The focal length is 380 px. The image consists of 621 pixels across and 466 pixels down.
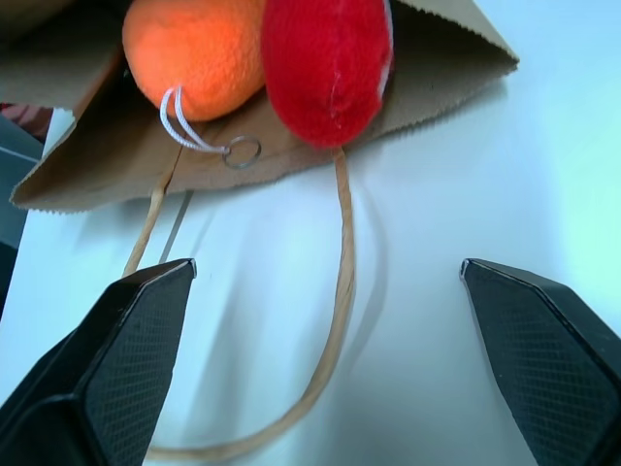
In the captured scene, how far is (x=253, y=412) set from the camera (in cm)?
11.4

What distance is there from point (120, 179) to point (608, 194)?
174mm

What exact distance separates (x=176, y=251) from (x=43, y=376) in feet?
0.345

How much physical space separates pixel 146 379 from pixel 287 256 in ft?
0.229

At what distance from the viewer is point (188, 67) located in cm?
14.2

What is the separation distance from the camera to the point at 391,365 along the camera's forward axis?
10.7cm

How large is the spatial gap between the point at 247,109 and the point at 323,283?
85 millimetres

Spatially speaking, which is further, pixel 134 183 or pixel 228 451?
pixel 134 183

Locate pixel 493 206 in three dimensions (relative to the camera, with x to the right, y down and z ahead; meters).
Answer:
(0.056, -0.008, 0.114)

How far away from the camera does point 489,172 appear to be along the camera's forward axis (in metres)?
0.119

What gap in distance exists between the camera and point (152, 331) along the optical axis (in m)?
0.075

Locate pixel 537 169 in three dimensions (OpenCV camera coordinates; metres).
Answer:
(0.070, -0.019, 0.114)

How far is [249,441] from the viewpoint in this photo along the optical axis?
0.362 ft

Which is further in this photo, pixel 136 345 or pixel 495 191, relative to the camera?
pixel 495 191

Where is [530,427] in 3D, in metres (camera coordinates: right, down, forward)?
(0.044, 0.038, 0.073)

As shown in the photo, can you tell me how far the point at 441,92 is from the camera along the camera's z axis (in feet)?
0.411

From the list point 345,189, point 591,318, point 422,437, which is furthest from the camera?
point 345,189

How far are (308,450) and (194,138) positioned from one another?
4.64 inches

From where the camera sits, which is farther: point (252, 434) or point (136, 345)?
point (252, 434)

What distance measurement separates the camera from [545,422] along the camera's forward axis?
0.069 meters

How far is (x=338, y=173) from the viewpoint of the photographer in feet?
0.452

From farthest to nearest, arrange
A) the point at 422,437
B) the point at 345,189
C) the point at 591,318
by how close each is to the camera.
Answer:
1. the point at 345,189
2. the point at 422,437
3. the point at 591,318

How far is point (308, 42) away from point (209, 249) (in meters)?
0.086
